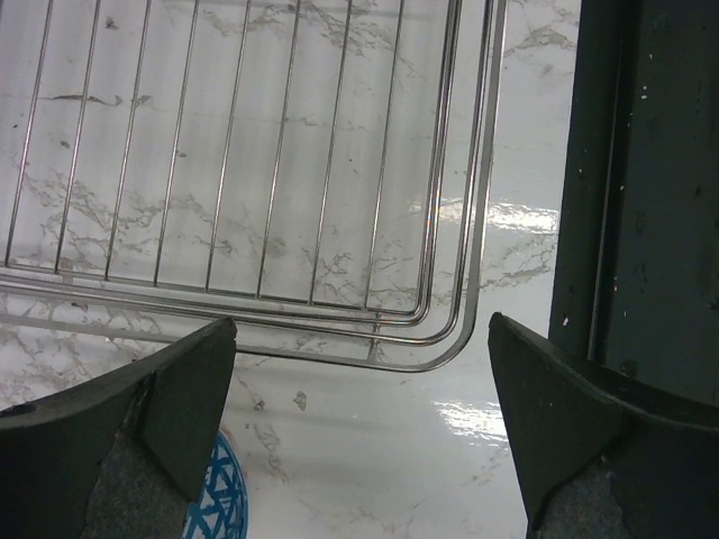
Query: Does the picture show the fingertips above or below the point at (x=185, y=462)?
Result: above
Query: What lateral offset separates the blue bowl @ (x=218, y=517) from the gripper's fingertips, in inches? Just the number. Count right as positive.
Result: -3.1
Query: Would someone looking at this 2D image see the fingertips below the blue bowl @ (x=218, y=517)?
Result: no
